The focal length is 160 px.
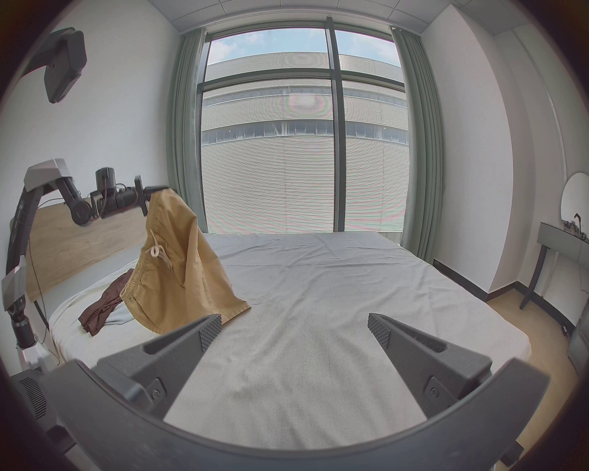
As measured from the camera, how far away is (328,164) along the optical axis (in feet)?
4.856

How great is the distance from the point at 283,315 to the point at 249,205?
4.248ft

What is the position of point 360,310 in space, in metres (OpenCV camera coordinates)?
(0.220, 0.248, 0.473)

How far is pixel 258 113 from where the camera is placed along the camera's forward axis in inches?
52.69

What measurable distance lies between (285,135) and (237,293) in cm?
146.3

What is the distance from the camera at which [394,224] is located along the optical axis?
1500 mm

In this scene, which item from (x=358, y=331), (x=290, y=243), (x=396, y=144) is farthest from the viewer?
(x=396, y=144)

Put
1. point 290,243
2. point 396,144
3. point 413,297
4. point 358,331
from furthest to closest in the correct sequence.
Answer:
1. point 396,144
2. point 290,243
3. point 413,297
4. point 358,331

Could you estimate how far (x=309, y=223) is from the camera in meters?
1.625

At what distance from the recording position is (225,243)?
1188 millimetres

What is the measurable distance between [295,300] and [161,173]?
1.710 meters

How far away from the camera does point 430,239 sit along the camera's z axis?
4.393 feet

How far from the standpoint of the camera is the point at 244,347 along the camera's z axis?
0.360 m

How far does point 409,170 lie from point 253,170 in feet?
5.073

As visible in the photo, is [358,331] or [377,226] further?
[377,226]

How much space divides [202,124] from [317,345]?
6.781ft

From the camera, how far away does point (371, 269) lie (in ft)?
2.448

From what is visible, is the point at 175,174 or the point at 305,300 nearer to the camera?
the point at 305,300

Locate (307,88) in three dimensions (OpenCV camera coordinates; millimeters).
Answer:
(136, -1508, 1268)

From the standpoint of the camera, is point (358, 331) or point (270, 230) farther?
point (270, 230)

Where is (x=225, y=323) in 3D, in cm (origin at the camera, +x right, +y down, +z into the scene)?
(-21.7, 27.8, 44.0)

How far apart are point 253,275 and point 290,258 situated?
253mm

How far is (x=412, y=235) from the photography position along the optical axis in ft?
4.522
